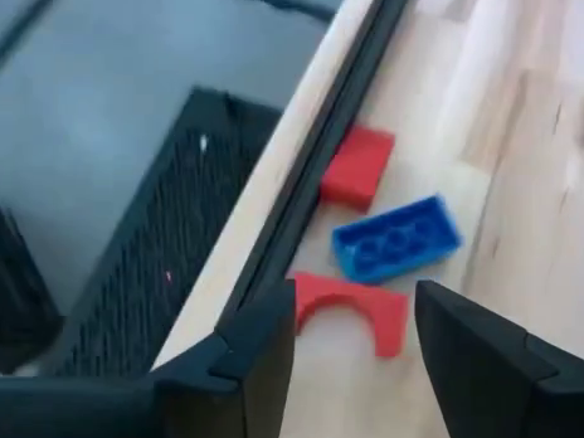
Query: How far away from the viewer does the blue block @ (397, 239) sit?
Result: 22.1 cm
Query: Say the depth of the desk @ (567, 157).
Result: 25.1 cm
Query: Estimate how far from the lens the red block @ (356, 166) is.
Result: 23.9 cm
